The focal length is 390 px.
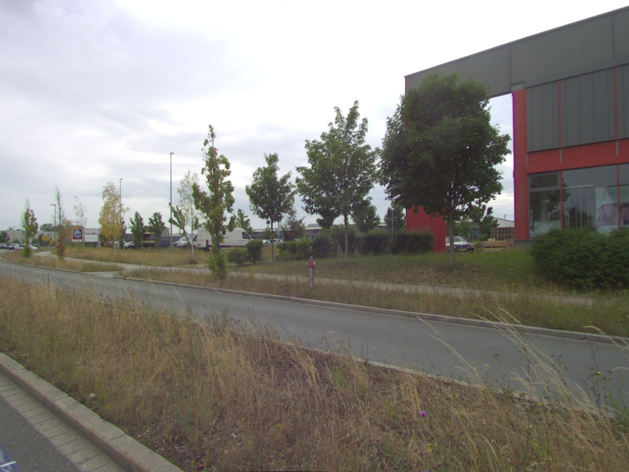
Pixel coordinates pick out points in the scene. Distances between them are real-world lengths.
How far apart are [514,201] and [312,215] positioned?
37.6 feet

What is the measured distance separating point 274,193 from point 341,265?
19.8ft

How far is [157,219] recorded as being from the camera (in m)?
43.5

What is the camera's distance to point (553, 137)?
2088cm

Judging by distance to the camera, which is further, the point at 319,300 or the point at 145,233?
the point at 145,233

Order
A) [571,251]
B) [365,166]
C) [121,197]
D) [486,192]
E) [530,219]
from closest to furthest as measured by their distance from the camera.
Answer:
[571,251], [486,192], [365,166], [530,219], [121,197]

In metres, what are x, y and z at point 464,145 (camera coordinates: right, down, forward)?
(5.32, -3.15, 14.44)

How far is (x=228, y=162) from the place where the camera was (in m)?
15.4

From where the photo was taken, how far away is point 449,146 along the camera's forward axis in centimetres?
1454

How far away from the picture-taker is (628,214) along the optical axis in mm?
19531

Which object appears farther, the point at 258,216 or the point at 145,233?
the point at 145,233

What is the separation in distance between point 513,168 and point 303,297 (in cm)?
1638

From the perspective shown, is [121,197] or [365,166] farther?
[121,197]

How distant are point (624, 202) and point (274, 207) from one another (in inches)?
677

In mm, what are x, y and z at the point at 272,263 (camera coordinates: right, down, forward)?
(-2503, 1581, 23066)

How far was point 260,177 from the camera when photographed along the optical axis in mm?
22835

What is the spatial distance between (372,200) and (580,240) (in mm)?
9648

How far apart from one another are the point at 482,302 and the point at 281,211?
15.5 meters

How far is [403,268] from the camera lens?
17974 mm

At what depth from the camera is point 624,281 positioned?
12389 millimetres

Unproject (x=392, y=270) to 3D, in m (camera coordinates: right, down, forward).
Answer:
(3.46, 1.51, 17.92)

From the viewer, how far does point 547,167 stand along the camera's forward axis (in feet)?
68.7

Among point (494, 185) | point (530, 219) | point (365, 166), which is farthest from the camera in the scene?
point (530, 219)
